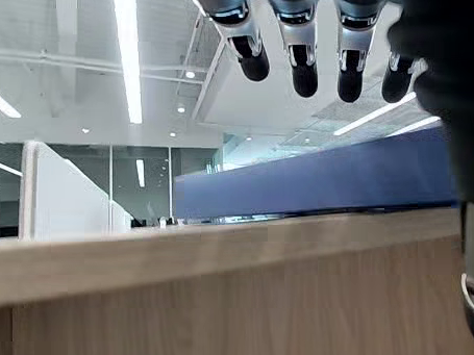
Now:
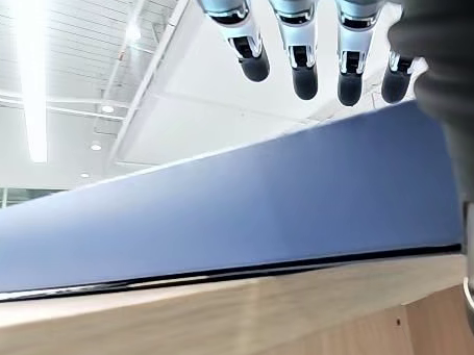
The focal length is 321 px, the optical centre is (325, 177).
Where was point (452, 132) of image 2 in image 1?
on the gripper
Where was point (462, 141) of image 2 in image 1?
on the gripper
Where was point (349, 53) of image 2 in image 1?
on the gripper
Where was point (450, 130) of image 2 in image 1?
on the gripper
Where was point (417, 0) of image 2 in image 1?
on the gripper
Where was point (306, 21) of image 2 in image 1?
on the gripper
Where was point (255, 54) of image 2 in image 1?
on the gripper
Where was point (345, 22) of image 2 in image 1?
on the gripper
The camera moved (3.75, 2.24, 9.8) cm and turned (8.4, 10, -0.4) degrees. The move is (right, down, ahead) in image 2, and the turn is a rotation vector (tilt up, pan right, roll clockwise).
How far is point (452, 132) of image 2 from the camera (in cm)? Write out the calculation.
Match in image 1: it moves with the camera, so can't triangulate
Depth by eye ~ 6.1 cm
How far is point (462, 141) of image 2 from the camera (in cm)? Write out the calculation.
Match in image 1: it moves with the camera, so can't triangulate
Depth by eye ~ 6.0 cm
